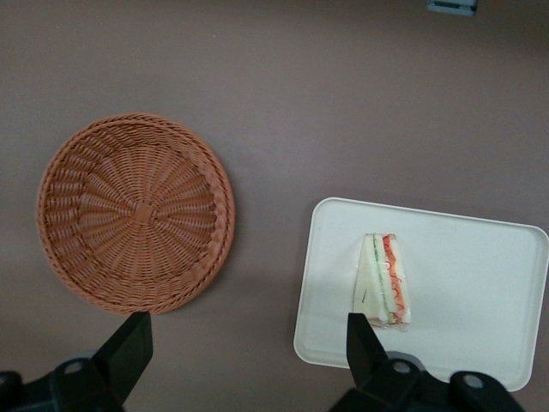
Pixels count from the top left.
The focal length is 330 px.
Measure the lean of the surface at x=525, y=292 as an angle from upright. 89°
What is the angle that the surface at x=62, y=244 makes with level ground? 54°
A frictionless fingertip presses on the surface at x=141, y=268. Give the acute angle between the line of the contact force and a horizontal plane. 84°
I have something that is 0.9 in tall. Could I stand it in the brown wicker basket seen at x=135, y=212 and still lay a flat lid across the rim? yep
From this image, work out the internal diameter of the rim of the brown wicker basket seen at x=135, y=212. 10.8 in
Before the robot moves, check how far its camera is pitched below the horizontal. 88°
